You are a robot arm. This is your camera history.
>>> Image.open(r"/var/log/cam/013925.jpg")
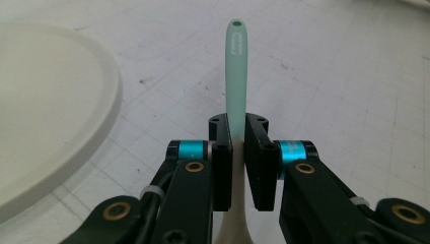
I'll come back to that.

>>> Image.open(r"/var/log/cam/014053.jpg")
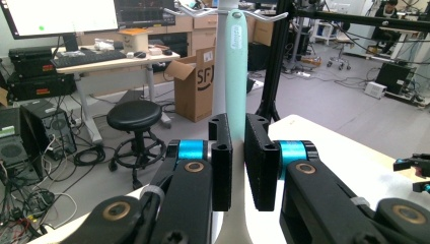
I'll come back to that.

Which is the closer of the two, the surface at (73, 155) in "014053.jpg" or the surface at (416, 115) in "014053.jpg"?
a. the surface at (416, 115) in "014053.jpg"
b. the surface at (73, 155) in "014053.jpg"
b
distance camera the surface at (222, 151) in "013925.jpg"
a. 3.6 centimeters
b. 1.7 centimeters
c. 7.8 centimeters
c
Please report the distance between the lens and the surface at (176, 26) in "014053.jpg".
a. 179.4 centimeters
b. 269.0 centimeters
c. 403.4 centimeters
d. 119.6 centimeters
b
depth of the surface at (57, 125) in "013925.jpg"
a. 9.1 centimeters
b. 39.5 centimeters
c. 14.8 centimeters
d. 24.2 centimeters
c
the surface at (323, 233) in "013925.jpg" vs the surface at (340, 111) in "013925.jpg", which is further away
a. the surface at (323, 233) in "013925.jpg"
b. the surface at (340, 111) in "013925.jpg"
b
